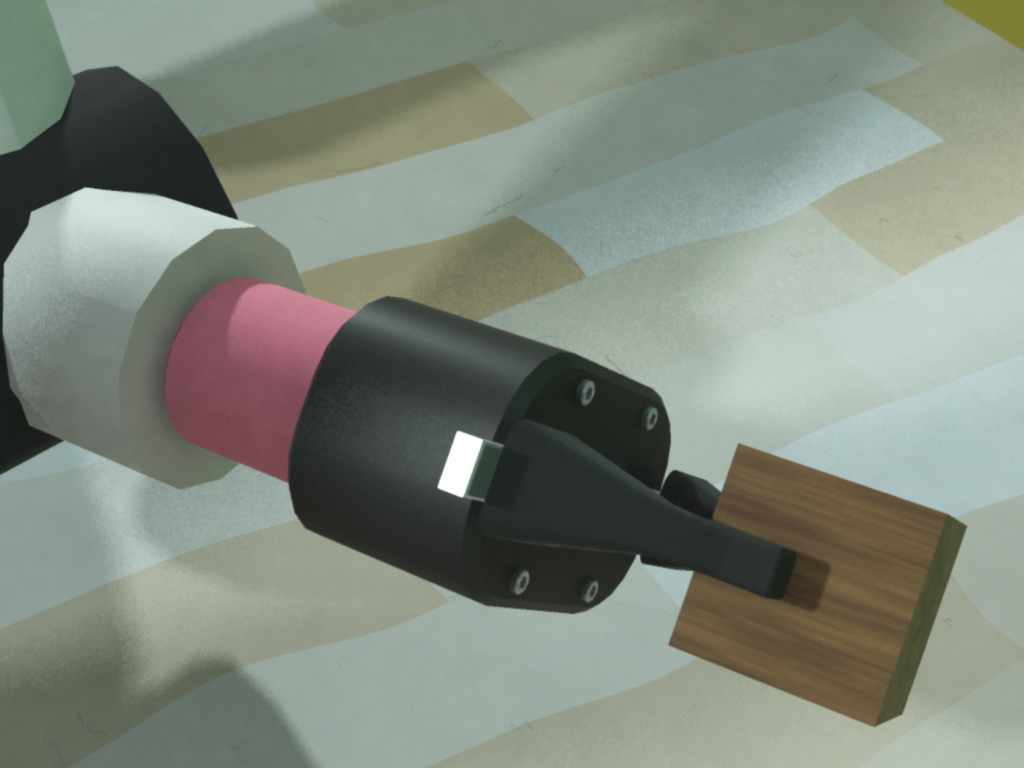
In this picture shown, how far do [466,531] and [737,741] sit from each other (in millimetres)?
156

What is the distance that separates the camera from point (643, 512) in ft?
0.90

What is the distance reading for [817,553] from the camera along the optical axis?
278 millimetres

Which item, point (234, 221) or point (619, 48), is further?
point (619, 48)

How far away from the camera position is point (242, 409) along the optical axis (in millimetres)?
339

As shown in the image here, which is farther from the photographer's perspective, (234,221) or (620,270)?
(620,270)

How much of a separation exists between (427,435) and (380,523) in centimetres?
2.0

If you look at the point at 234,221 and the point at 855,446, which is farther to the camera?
the point at 855,446

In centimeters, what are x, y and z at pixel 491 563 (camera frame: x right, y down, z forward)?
(-0.4, 3.3, 29.5)

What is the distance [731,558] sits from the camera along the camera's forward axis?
0.27 metres

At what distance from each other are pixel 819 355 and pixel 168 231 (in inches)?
9.93

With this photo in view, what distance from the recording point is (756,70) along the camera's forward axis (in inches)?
26.36

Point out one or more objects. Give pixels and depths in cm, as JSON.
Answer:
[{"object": "cube", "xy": [833, 592], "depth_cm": 27.6}]

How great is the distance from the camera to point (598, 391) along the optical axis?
1.024 feet

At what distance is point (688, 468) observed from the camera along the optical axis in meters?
0.49

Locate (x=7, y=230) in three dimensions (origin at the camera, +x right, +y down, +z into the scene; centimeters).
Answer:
(-11.5, -3.5, 36.1)

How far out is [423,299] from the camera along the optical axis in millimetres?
548

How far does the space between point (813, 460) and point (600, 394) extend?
0.19 m
